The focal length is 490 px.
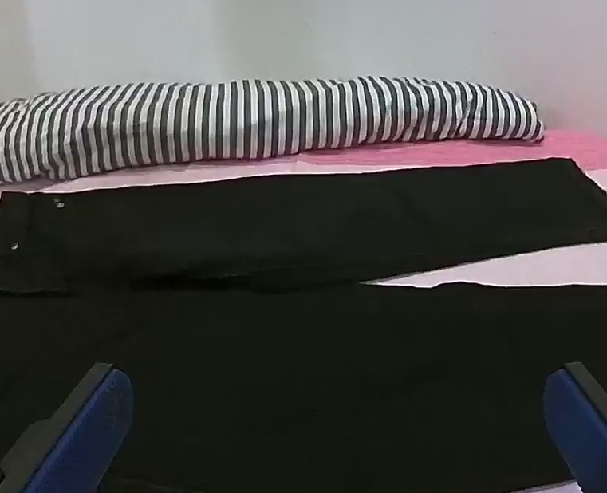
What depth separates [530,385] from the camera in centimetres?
30.1

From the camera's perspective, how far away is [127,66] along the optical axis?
27.50 inches

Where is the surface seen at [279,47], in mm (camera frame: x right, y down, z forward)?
(-39, -295, 683)

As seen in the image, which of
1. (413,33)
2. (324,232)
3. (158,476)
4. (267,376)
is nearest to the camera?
(158,476)

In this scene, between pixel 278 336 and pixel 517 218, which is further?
pixel 517 218

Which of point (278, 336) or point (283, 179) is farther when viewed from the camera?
point (283, 179)

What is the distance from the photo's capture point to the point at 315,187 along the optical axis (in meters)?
0.537

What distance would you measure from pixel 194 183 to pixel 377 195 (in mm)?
212

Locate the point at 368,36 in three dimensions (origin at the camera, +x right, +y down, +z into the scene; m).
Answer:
(0.092, -0.310, 0.669)

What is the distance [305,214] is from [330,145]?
0.542 ft

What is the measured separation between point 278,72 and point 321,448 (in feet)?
1.900

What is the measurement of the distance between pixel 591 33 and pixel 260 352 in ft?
2.352

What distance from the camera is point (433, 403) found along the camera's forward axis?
0.970 ft

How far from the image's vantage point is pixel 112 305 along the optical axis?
1.278 ft

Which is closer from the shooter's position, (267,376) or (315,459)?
(315,459)

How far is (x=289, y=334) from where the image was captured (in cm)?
35.0

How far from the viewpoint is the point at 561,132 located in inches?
25.91

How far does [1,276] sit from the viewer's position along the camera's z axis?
0.412m

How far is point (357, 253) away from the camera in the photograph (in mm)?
431

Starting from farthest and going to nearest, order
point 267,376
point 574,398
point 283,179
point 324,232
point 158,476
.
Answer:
point 283,179 → point 324,232 → point 267,376 → point 158,476 → point 574,398

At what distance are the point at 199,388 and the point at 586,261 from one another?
1.240 feet

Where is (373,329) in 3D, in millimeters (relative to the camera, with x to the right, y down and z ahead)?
(50, 61, 349)

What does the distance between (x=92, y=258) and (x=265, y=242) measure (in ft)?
0.540
